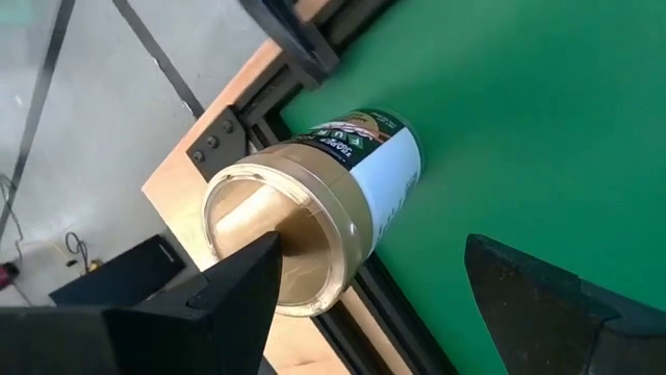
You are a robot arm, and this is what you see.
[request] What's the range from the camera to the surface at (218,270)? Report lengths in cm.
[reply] 7.7
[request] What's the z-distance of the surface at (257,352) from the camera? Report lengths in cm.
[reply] 8.5
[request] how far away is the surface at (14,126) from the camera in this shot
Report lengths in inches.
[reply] 87.8
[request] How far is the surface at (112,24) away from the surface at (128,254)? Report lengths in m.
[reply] 1.095
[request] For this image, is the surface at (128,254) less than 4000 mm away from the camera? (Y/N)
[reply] Y
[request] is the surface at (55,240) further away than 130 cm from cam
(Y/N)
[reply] Y
